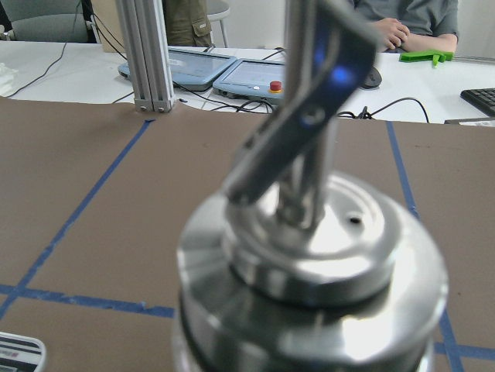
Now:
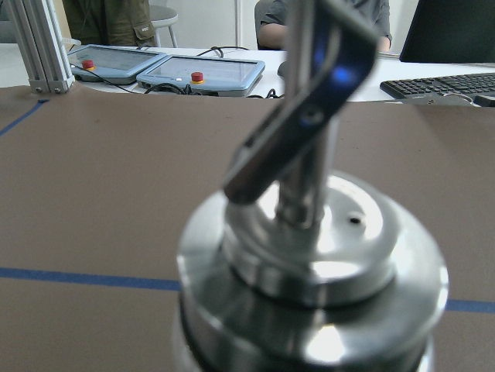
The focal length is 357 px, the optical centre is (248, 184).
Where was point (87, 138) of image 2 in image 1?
[203, 163]
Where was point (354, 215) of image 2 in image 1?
moved
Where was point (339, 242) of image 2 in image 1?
moved
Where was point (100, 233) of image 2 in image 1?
hidden
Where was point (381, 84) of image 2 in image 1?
[462, 93]
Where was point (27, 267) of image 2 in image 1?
hidden
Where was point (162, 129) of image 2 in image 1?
hidden
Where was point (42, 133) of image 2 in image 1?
[159, 157]
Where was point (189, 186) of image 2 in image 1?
hidden
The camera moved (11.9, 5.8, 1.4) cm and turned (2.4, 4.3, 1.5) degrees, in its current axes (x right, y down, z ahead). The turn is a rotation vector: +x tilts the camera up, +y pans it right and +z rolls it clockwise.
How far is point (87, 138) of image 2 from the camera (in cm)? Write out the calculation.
Same point in image 1: (203, 163)
Lens distortion: small
Without the rotation = (203, 163) rotated by (-2.4, -4.3, -1.5) degrees = (175, 179)
Disparity in x = 175 - 87 = 88 px
Pixels from centre = 175 - 248 = -73 px
Depth = (focal length · move right - pixels from centre · move ahead) / disparity = (357 · 11.9 - (-73) · 1.4) / 88 = (4248.3 - (-102.2)) / 88 = 4350.5 / 88 = 49.4 cm
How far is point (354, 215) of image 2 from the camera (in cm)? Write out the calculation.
Same point in image 1: it moved, so can't triangulate
Depth ≈ 11.6 cm
